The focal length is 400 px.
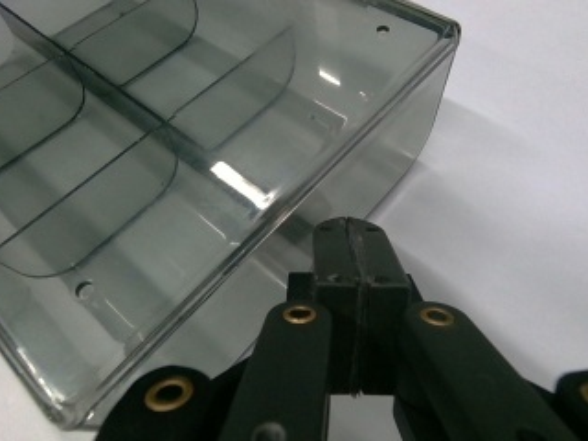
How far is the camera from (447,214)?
0.129 metres

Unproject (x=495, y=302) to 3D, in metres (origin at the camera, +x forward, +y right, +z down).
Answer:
(0.113, 0.058, 0.024)

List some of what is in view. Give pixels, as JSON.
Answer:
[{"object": "box", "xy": [144, 138]}]

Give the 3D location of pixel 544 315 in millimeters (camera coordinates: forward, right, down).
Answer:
(110, 70, 27)

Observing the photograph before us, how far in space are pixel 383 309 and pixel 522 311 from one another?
0.062 metres

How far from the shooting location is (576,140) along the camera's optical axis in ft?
0.460

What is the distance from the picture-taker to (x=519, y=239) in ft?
0.401

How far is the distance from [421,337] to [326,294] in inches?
0.73

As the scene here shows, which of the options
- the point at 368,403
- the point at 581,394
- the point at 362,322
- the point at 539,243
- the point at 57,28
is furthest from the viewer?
the point at 57,28

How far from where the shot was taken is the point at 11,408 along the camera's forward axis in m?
0.096

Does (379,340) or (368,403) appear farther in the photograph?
(368,403)

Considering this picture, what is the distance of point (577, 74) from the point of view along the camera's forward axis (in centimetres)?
15.7

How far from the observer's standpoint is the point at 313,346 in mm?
61

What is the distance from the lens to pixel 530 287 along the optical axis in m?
0.114

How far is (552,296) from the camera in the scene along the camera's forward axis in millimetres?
112

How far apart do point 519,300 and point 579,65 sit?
11.2cm

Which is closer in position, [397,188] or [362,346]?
[362,346]
